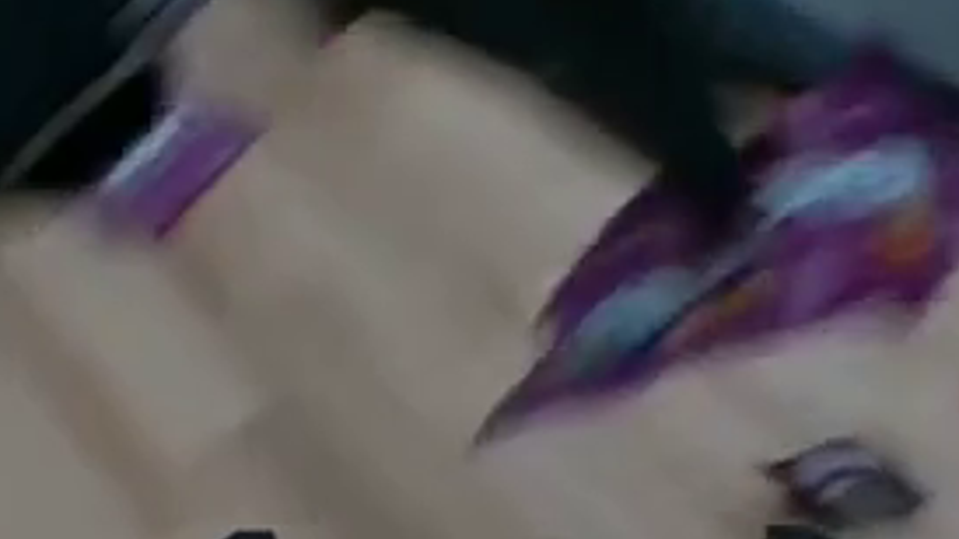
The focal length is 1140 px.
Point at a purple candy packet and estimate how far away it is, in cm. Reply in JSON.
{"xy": [869, 176], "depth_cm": 17.4}
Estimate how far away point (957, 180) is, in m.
0.175
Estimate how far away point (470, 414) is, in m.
0.406
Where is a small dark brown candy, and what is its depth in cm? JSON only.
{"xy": [852, 491], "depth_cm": 34.0}
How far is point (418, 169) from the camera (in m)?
0.496
